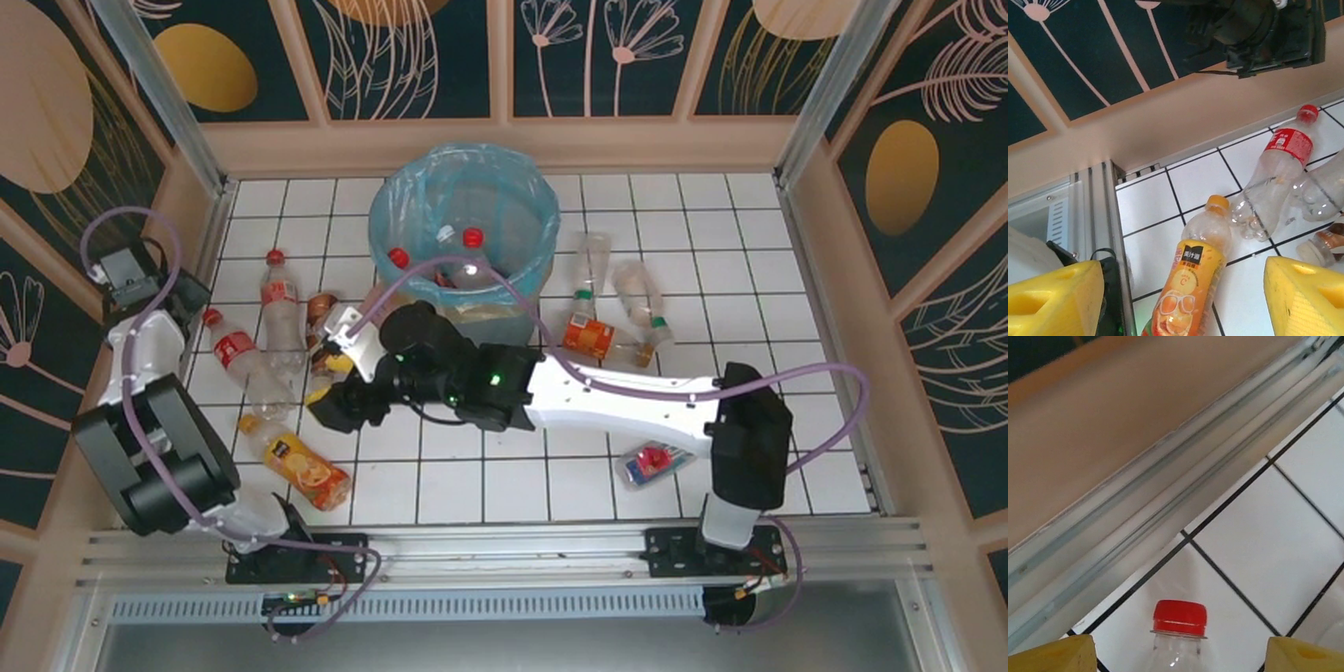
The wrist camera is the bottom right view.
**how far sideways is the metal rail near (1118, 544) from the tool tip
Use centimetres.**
Left 4.1 cm.

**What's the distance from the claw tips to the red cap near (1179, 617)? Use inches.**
3.6 in.

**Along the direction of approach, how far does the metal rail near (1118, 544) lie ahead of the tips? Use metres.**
0.135 m.

